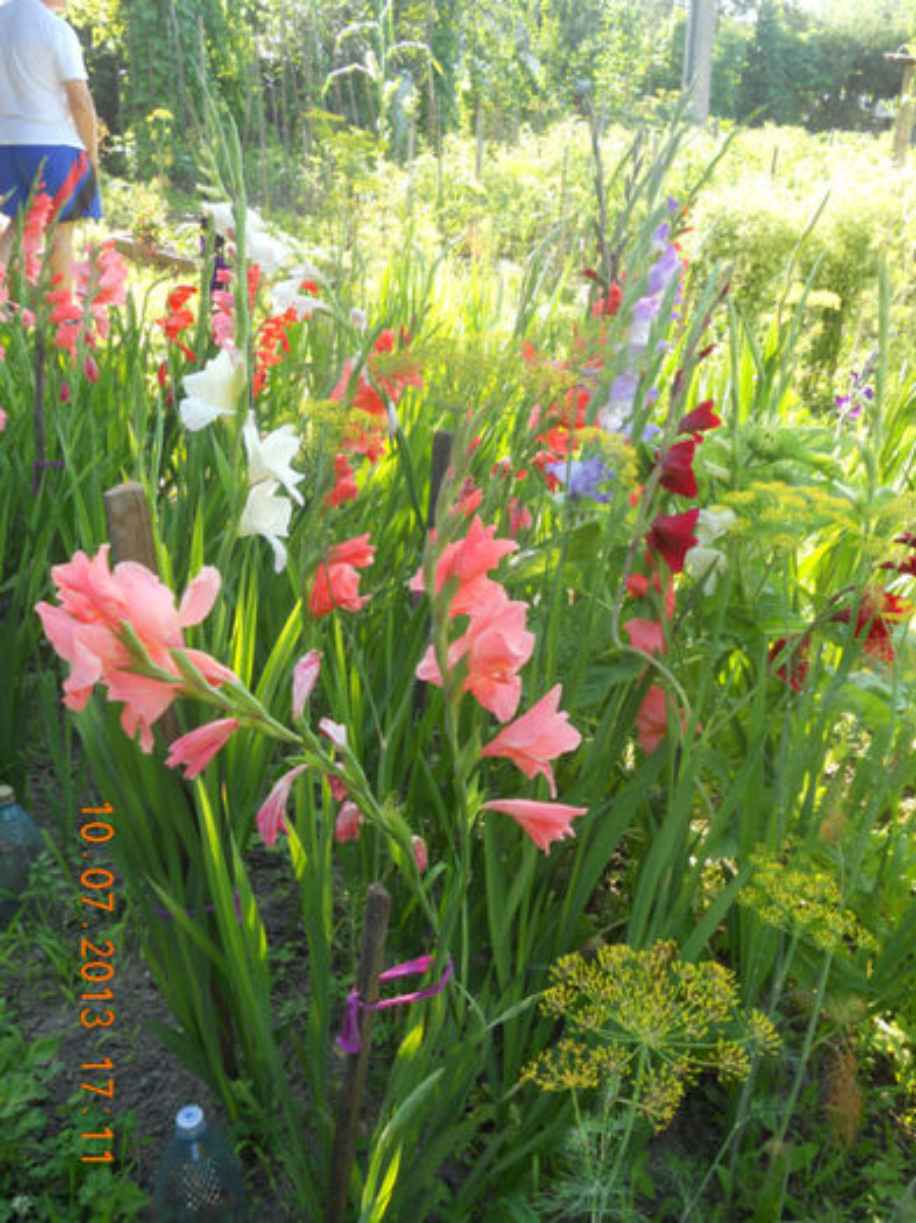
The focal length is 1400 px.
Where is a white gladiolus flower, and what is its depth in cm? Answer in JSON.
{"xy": [266, 518], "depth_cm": 132.0}
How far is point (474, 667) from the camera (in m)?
1.091
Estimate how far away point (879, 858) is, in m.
1.630
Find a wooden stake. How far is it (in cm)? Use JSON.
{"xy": [143, 550], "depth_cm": 130.3}
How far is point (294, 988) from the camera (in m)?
1.643
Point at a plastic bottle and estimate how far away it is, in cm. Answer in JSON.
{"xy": [199, 1175], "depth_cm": 129.5}
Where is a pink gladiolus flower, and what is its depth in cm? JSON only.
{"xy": [103, 634], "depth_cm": 101.5}
